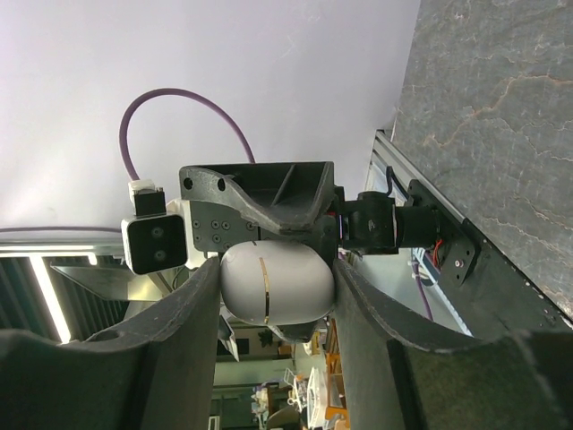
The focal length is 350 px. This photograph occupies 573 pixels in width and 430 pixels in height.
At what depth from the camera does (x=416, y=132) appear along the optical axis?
0.59 m

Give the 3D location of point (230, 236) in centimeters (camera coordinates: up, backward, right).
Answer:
(-1.4, -23.9, -3.7)

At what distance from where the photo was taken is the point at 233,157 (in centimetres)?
76.9

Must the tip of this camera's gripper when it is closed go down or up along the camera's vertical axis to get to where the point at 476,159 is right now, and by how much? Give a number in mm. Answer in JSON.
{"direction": "up", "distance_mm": 91}

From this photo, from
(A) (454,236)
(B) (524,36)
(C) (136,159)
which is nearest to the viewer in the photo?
(B) (524,36)

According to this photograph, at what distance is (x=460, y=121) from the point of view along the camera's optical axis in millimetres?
471

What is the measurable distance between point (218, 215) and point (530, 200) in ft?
1.05

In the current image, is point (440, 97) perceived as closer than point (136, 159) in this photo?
Yes

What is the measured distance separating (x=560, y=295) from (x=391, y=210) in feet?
0.69

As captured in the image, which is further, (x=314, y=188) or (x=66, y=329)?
(x=66, y=329)

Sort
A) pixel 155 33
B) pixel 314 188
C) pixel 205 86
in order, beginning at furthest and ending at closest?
1. pixel 205 86
2. pixel 155 33
3. pixel 314 188

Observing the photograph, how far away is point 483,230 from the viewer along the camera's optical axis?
0.43 meters

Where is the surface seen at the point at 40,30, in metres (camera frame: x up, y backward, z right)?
(0.325, -0.606, -0.427)

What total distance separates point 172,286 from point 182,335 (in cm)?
70.4

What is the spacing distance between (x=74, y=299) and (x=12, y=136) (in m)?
2.80

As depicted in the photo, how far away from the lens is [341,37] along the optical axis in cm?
66.2

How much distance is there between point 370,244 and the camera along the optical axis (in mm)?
468

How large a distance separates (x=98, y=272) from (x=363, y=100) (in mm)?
696

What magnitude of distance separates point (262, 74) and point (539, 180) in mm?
511

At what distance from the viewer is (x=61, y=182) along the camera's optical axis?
756mm

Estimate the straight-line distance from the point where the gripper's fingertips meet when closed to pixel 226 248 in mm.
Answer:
100

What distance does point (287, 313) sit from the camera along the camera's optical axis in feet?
0.42

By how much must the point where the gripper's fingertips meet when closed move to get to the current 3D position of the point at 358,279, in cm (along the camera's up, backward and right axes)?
(0.0, 3.5, 2.6)

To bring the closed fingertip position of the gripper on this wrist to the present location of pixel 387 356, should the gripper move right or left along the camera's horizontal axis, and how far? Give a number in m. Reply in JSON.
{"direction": "right", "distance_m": 0.022}

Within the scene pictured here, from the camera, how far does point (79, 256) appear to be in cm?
83.8

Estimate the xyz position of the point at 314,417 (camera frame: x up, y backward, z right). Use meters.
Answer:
(-1.245, -2.148, 0.185)

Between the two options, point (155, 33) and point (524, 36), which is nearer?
point (524, 36)
